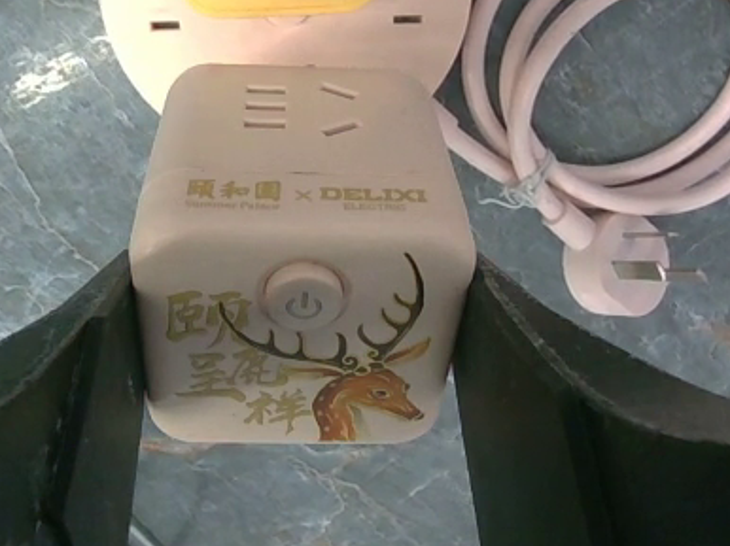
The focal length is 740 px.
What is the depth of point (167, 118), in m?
0.143
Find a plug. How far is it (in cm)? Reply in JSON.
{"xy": [617, 276], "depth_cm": 24.3}
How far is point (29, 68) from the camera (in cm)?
23.7
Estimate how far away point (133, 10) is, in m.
0.199
